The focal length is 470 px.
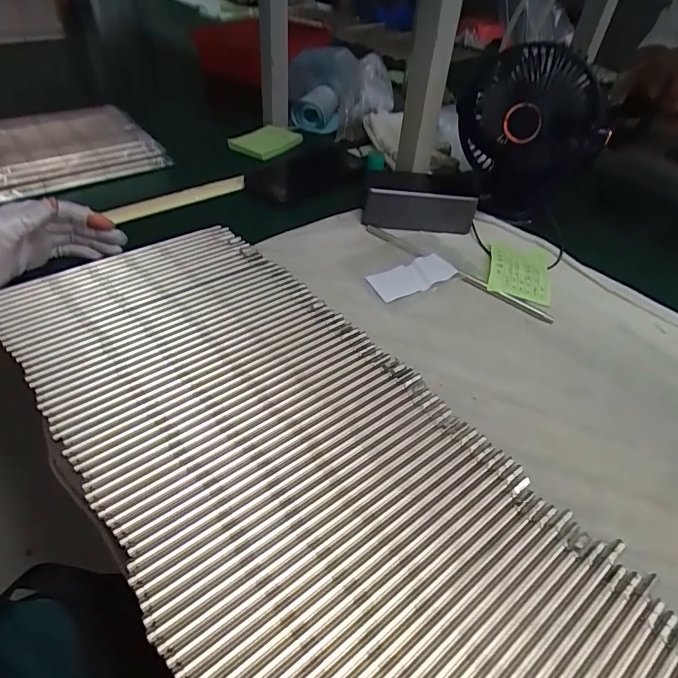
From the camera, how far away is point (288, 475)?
31.0 cm

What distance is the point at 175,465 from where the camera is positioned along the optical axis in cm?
30.9

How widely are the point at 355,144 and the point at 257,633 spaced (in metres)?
0.710

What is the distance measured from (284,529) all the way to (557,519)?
17.6 centimetres

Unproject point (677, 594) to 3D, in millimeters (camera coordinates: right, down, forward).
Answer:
(201, 152, 278)

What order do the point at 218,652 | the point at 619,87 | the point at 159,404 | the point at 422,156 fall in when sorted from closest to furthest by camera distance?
1. the point at 218,652
2. the point at 159,404
3. the point at 422,156
4. the point at 619,87

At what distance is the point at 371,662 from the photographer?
238mm

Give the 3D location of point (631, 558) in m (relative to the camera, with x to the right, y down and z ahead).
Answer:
(0.182, 0.136, 0.291)

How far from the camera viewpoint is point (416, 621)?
0.831 ft

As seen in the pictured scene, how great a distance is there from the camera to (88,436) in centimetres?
31.8

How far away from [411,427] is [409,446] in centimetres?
1.9

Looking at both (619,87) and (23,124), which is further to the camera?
(619,87)

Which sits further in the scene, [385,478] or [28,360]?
[28,360]

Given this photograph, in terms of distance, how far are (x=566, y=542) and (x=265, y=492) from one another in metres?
0.192

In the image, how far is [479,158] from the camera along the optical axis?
61.4 centimetres

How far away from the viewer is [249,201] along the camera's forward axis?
1.950ft

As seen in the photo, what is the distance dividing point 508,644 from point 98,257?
47.4 centimetres

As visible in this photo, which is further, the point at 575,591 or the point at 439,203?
the point at 439,203

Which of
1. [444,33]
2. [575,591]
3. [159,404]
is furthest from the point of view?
[444,33]

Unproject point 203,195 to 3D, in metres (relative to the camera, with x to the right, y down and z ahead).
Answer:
(-0.177, -0.188, 0.614)

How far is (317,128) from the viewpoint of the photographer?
0.829 meters

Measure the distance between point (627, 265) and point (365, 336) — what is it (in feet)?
2.090

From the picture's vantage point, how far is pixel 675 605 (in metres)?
0.273
